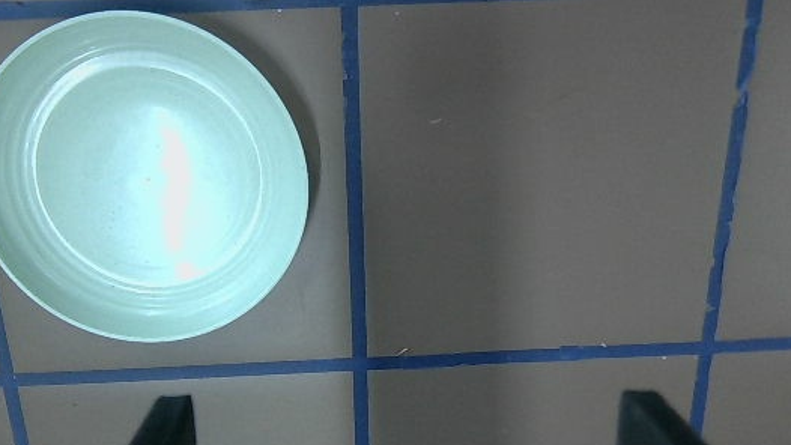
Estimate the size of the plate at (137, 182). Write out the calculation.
Actual span: about 19.8 cm
Edges: (12, 53), (259, 299)
Apparent span = sqrt((259 - 12)^2 + (299 - 53)^2) = 349 px
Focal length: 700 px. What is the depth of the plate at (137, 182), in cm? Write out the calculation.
Distance from the camera = focal length * actual span / apparent span = 700 * 19.8 / 349 = 39.7 cm
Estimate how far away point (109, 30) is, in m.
0.394
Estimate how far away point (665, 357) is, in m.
0.488
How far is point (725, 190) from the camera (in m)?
0.451
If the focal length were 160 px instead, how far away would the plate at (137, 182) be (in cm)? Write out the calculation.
Distance from the camera = focal length * actual span / apparent span = 160 * 19.8 / 349 = 9.1 cm
